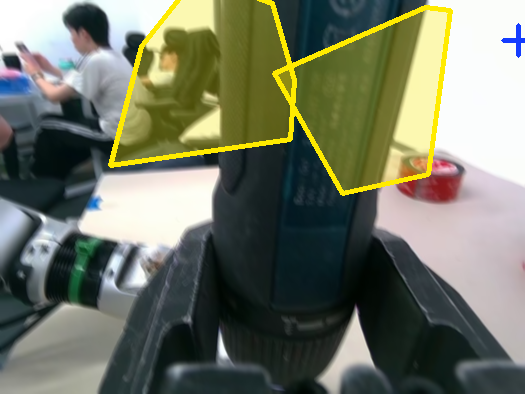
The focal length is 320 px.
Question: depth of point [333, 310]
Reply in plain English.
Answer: I'd say 7.2 cm.

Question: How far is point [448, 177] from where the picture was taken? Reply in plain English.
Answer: Looks like 52.6 cm.

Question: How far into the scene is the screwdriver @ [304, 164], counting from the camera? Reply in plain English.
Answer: It's 5.7 cm away.

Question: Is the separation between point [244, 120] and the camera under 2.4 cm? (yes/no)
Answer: No.

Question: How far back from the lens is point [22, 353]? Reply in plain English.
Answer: 27.1 cm.

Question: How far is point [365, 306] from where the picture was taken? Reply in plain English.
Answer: 7.8 cm from the camera.

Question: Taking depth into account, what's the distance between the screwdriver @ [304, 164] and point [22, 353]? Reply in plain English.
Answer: Approximately 33.0 cm.

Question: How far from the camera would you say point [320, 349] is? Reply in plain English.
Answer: It's about 7.8 cm away.

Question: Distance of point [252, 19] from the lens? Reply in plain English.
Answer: Roughly 5.3 cm.

